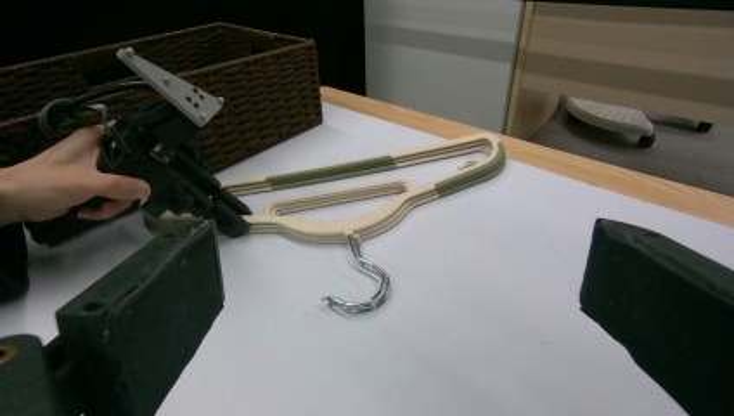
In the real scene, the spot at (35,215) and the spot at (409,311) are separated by 0.318 m, point to point.
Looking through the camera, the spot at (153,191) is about 0.305 m away.
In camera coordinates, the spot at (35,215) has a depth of 0.312 m.
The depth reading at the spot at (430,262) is 0.329 m.
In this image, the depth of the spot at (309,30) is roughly 1.328 m.
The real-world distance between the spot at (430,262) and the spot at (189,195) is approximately 0.220 m.
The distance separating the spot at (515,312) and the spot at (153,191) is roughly 0.301 m.
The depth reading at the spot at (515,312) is 0.281 m.
